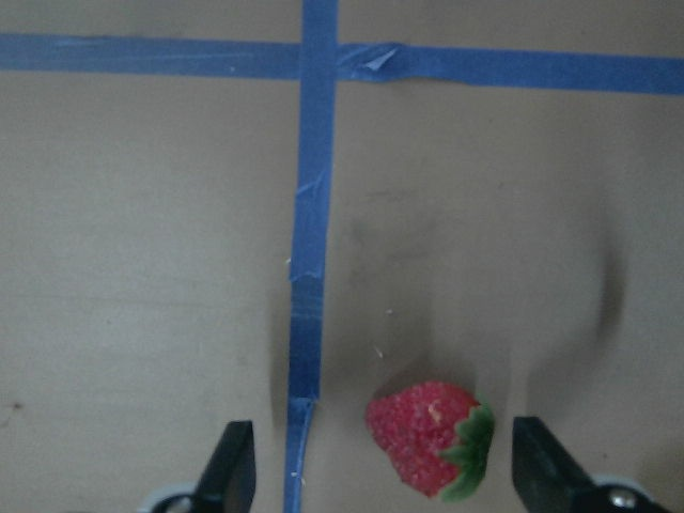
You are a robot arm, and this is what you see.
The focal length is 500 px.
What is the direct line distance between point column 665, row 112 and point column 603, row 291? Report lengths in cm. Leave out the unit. 5.4
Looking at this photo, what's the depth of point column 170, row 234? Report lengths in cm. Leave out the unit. 15.0
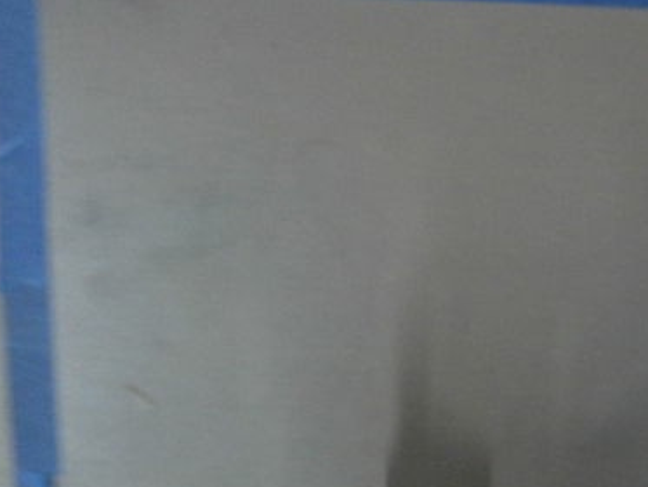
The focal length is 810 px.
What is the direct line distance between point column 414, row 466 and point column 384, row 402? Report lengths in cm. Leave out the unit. 1.5
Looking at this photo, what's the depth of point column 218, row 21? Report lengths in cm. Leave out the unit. 15.4
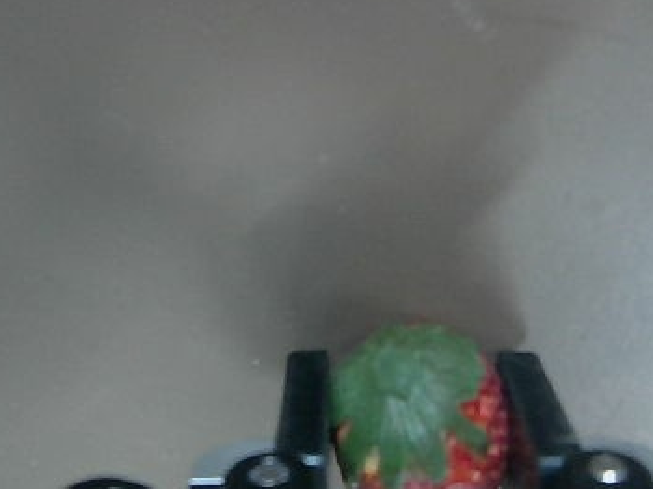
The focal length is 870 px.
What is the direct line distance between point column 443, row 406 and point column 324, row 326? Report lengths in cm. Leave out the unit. 2.6
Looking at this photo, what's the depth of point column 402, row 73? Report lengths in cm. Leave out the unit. 11.6
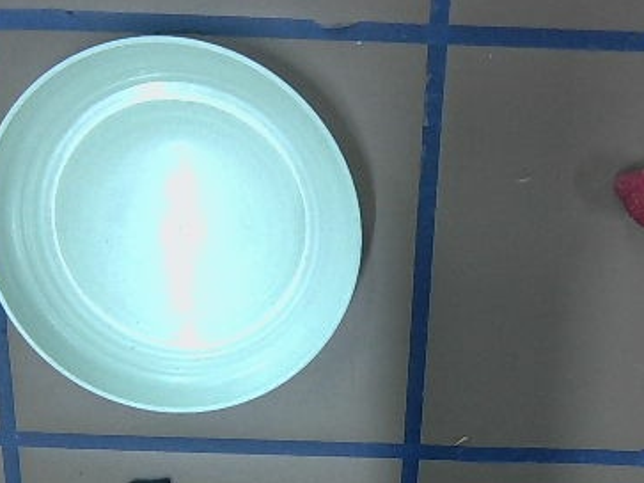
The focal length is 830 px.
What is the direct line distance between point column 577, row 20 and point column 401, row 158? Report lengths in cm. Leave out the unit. 11.3
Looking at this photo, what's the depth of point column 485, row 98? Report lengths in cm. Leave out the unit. 43.6
